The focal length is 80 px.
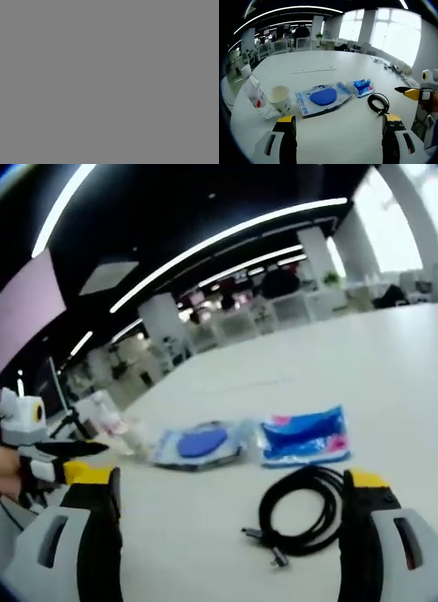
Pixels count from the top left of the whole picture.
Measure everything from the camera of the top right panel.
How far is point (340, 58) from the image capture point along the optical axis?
0.756 meters

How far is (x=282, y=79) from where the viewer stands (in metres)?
0.361

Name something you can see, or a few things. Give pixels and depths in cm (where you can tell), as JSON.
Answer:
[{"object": "white table", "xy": [322, 63], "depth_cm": 57.4}, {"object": "smaller blue packet", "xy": [363, 86], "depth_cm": 34.9}, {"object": "clear bottle", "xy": [257, 95]}, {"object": "paper cup", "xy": [281, 99], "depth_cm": 16.3}, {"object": "clear pouch", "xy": [323, 98]}, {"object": "black cable", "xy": [378, 103]}]

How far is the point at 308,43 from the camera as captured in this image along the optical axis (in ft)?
6.333

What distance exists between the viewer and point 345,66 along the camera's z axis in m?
0.571

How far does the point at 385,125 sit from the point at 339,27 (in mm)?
4981

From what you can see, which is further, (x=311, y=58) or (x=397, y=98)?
(x=311, y=58)

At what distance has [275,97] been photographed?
173 mm

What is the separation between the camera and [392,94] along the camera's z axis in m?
0.341

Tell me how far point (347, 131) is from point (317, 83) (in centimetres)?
25.0

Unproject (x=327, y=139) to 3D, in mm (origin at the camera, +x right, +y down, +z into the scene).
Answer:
(-6, 154, 161)

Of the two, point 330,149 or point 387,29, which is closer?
point 330,149

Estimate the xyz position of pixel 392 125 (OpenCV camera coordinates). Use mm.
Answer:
(76, 54, 57)

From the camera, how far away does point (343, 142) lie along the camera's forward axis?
0.154 meters

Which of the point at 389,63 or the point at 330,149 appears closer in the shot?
the point at 330,149

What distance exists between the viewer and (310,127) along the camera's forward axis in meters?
0.186

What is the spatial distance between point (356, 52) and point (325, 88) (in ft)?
7.533

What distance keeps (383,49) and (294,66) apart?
252.4cm
